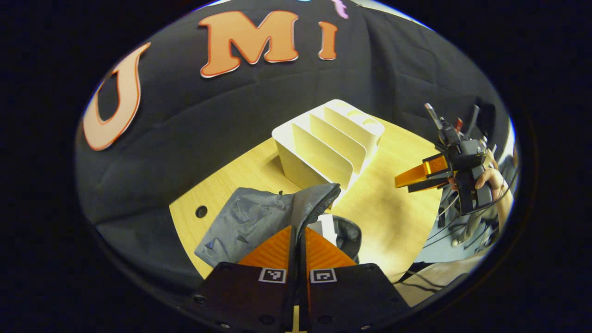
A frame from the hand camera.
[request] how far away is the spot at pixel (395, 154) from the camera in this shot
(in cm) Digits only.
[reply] 55.0
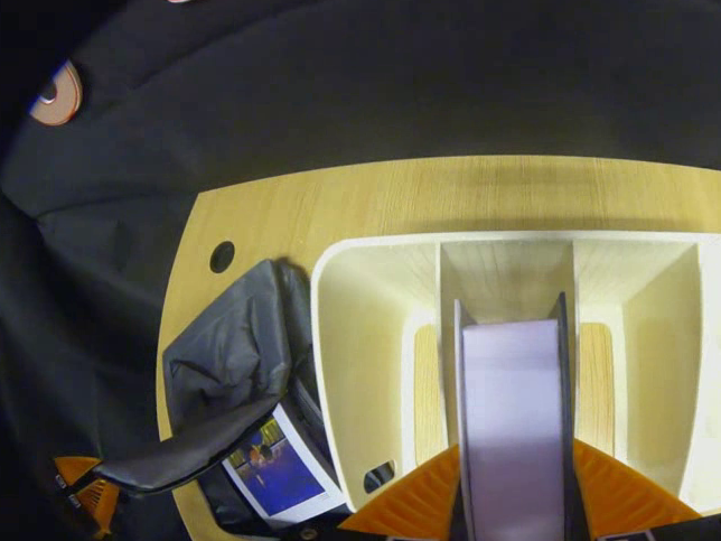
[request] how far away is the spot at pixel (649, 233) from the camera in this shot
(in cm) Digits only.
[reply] 15.9
